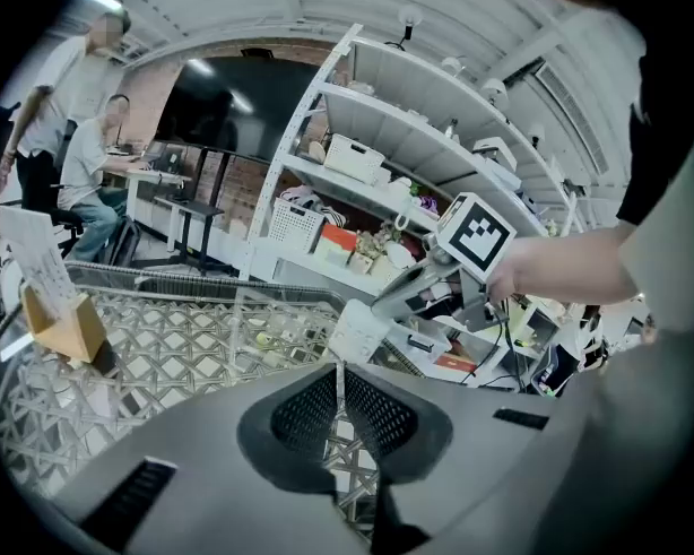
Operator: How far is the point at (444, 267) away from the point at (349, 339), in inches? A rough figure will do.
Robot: They're about 7 inches apart.
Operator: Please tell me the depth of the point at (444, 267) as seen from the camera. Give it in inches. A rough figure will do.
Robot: Looks like 7 inches.
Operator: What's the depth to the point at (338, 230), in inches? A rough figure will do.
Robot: Roughly 31 inches.
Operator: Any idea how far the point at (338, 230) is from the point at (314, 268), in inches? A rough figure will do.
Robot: 9 inches or so.
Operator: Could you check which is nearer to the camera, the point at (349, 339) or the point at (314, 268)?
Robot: The point at (349, 339) sits closer.
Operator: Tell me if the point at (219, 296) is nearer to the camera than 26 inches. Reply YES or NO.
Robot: YES
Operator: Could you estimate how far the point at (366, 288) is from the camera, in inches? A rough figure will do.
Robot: Around 34 inches.
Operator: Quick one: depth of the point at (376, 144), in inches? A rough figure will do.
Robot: The point at (376, 144) sits about 39 inches away.
